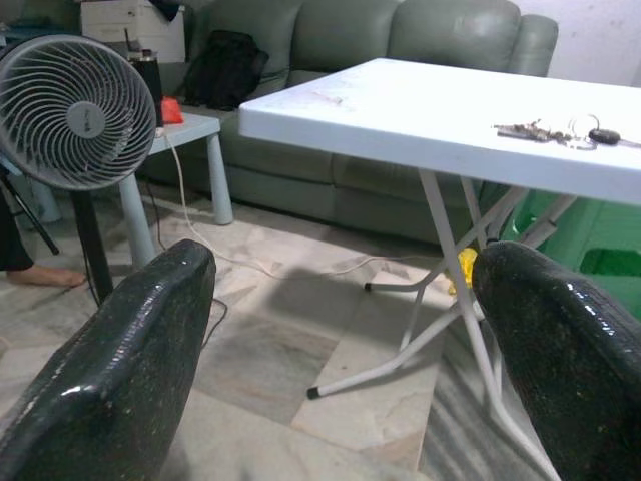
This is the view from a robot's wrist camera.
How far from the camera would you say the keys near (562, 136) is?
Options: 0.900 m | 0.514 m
0.514 m

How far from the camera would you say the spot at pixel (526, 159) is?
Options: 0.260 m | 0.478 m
0.478 m

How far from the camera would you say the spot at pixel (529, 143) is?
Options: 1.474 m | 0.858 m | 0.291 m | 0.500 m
0.500 m

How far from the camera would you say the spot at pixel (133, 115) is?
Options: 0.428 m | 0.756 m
0.756 m

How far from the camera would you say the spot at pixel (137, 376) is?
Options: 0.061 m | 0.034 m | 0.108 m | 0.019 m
0.061 m

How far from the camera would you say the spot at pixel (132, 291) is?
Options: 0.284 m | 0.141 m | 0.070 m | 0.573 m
0.070 m

